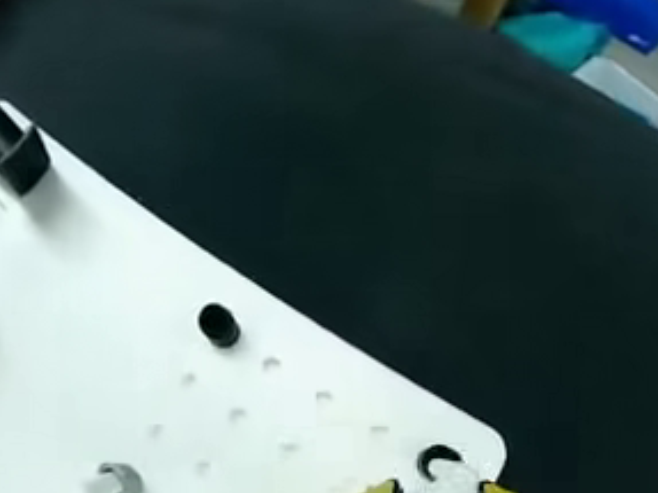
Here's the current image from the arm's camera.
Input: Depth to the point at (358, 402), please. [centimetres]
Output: 14.5 cm.
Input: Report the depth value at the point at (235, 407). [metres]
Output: 0.145 m.
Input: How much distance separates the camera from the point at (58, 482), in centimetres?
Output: 13.2 cm.
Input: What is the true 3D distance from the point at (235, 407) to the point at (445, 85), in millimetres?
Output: 168 mm.
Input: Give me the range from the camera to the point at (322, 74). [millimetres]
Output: 220 mm.
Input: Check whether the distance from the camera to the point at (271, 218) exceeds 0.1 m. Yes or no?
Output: Yes.
